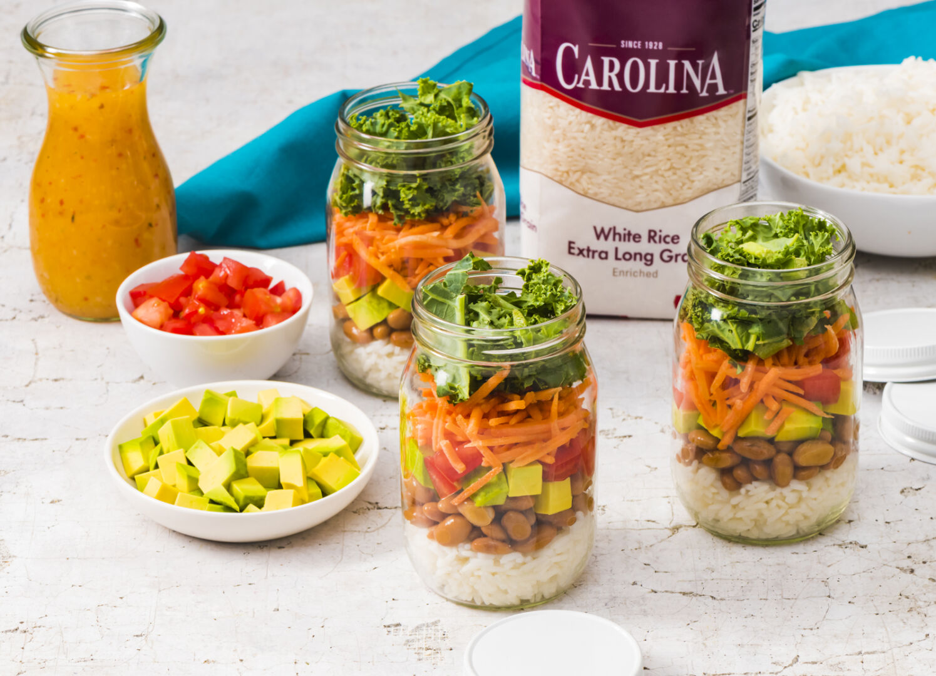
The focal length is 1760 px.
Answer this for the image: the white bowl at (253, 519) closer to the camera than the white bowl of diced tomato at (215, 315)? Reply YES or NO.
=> YES
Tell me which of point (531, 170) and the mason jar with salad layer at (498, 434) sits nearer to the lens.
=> mason jar with salad layer at (498, 434)
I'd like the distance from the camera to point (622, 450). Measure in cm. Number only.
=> 84.0
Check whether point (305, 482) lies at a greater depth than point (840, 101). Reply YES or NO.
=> NO
